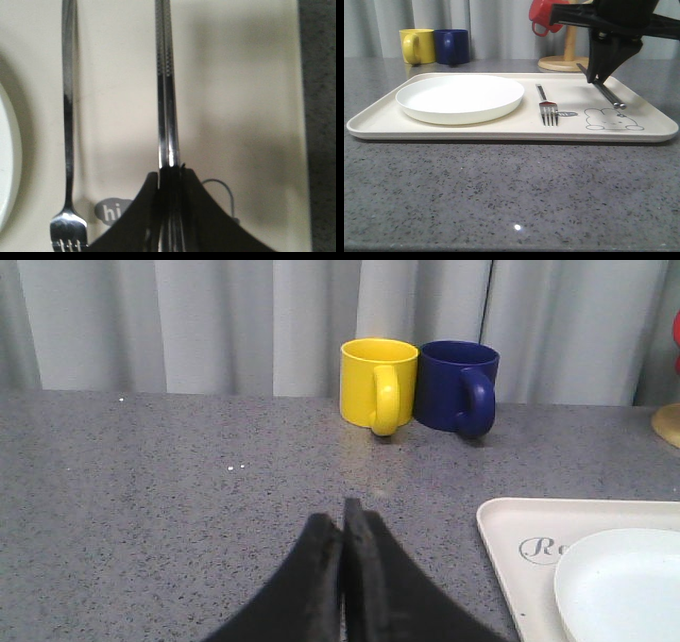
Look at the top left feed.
**Question:** Along the viewing direction, how far away is the fork seen at (69, 105)? Use millimetres.
**Answer:** 175 mm.

**Question:** camera to the tray seen at (236, 78) distance pls
Use millimetres.
**Answer:** I'd say 163 mm.

**Question:** How far away does the point at (85, 180) sit from the point where this was shot? Use millimetres.
**Answer:** That's 174 mm.

